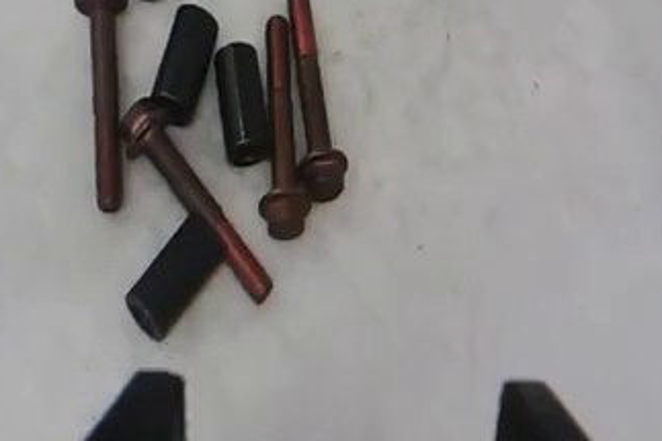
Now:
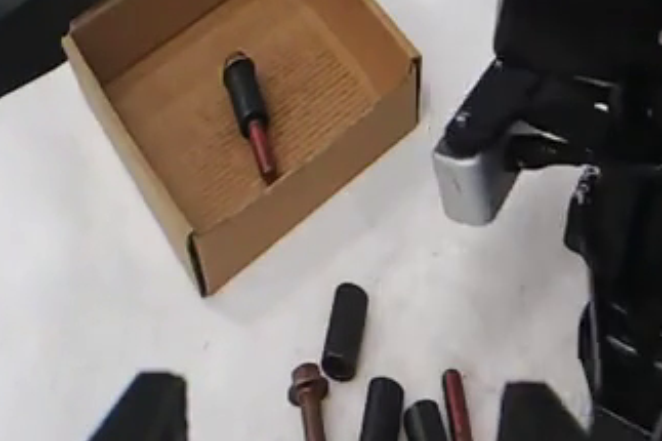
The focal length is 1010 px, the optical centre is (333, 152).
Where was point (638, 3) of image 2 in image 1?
moved
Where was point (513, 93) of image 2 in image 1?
moved
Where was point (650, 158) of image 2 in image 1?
moved
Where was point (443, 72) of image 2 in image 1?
out of view
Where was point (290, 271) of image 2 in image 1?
out of view
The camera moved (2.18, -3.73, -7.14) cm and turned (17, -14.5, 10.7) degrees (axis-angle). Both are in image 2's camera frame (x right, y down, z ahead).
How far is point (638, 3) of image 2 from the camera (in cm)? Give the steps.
Same point in image 1: it moved, so can't triangulate
Depth ≈ 27.1 cm
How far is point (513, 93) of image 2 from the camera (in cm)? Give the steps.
Same point in image 1: it moved, so can't triangulate
Depth ≈ 32.1 cm
